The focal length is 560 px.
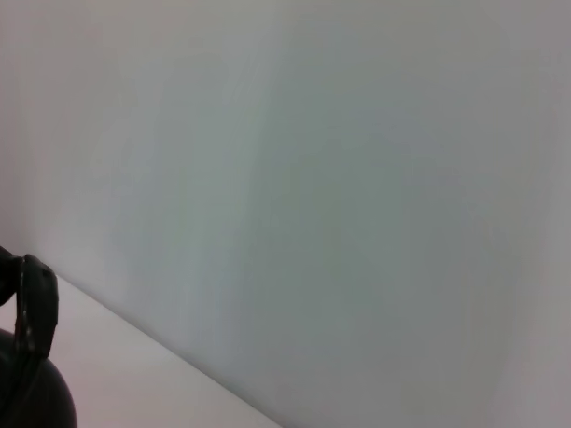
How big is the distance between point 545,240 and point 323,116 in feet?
0.596

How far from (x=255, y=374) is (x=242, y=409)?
0.032 m

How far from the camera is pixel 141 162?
1.936 feet

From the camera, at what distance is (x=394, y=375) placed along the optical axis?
413mm

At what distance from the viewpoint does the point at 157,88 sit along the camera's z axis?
0.560m

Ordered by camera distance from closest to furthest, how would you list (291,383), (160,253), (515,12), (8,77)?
(515,12), (291,383), (160,253), (8,77)

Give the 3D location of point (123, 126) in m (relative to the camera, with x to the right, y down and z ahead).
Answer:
(-0.172, -0.093, 0.604)

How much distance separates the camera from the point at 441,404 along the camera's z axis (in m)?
0.390

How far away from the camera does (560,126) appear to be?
0.326 meters

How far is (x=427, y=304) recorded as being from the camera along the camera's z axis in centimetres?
39.1

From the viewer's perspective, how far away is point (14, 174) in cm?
78.0

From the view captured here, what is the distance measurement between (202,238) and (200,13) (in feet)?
0.672

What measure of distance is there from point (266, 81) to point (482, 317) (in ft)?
0.814

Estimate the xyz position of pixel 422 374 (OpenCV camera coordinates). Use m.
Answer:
(0.096, 0.113, 0.399)

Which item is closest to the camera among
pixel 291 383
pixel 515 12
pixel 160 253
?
pixel 515 12

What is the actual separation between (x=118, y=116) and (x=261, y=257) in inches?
9.52

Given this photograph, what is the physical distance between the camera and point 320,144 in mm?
437

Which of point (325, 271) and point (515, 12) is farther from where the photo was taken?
point (325, 271)

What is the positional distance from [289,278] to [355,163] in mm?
116

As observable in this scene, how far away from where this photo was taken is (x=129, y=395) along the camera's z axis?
50.6 centimetres

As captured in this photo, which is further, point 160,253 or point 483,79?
point 160,253

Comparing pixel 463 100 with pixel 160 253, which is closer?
pixel 463 100

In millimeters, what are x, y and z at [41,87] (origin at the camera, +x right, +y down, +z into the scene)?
(-300, -156, 703)
